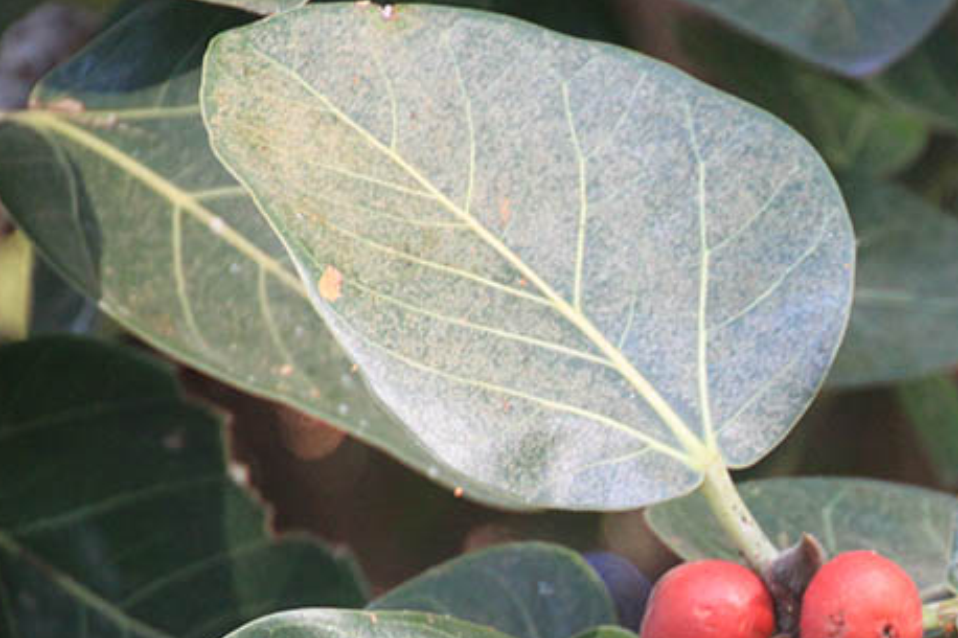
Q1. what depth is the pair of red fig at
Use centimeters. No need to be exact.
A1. Approx. 40cm

